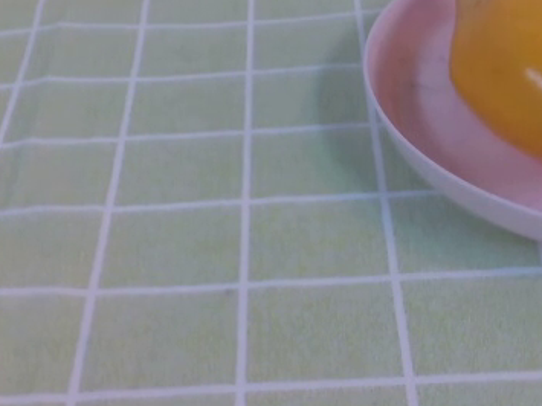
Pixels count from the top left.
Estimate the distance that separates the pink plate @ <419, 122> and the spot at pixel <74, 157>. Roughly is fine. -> Roughly 132 millimetres.
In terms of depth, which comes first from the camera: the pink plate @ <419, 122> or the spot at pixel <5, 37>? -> The closer one is the pink plate @ <419, 122>.
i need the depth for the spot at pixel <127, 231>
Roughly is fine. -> The spot at pixel <127, 231> sits about 322 millimetres away.
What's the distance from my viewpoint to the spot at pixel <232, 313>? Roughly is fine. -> That's 289 millimetres.
